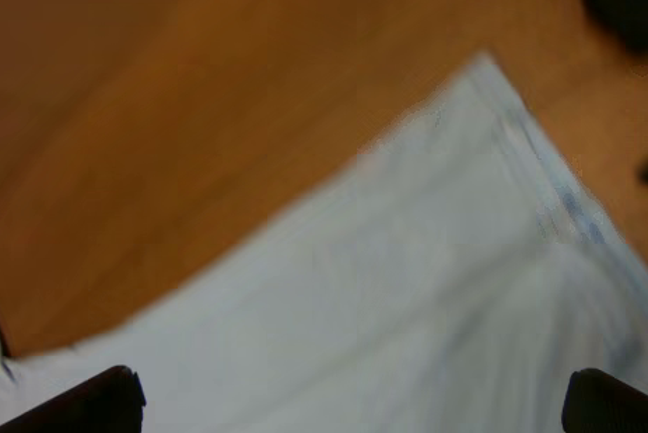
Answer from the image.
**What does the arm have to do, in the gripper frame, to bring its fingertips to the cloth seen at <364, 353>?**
0.006 meters to the right, then 0.117 meters down, then 0.149 meters forward

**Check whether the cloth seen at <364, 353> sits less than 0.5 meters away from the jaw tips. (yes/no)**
yes

